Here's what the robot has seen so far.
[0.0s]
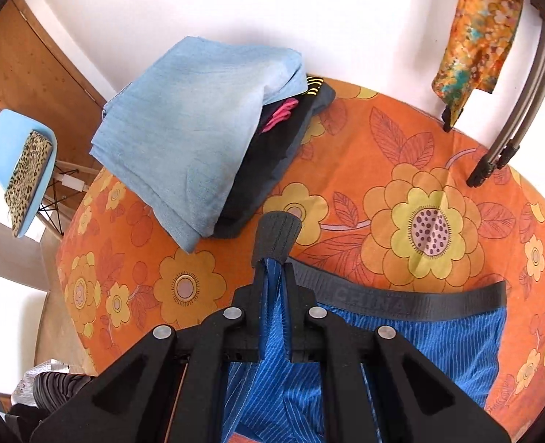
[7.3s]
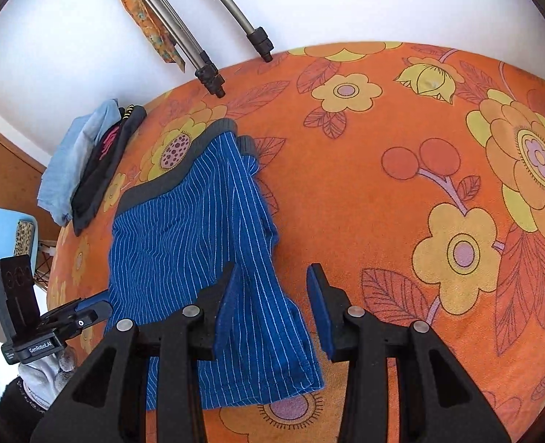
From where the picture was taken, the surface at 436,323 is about 95 mm away.
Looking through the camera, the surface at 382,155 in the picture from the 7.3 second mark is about 147 mm away.
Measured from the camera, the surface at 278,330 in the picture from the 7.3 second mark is 119 mm away.
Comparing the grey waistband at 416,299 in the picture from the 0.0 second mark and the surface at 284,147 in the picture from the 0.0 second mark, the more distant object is the surface at 284,147 in the picture from the 0.0 second mark.
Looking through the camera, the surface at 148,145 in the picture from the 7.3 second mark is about 309 mm away.
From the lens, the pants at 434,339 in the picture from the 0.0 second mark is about 153 mm away.
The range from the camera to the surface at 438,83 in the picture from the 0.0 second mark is 167 mm.
